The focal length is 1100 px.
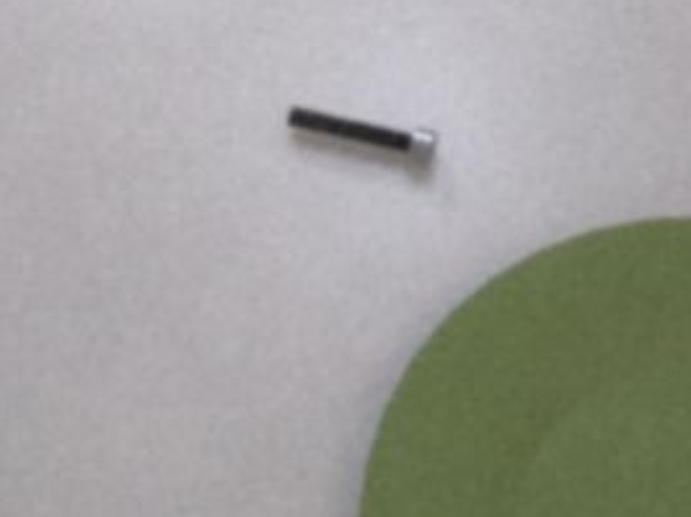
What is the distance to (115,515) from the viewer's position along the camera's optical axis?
335 mm

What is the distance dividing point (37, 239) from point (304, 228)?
9.3 centimetres

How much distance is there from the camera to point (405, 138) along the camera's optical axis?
0.38 meters

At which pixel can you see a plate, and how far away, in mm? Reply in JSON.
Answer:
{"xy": [637, 474], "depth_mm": 333}

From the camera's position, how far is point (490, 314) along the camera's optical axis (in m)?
0.35

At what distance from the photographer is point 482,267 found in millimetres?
368

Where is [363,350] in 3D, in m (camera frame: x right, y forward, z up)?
(0.006, 0.356, -0.029)

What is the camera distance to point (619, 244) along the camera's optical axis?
0.35m

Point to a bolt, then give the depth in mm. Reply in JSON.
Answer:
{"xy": [368, 133], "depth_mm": 381}

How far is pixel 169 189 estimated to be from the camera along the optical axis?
0.38 m

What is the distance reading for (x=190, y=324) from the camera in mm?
362

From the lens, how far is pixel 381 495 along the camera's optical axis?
1.057 feet

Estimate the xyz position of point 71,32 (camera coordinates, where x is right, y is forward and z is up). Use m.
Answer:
(-0.105, 0.415, 0.087)
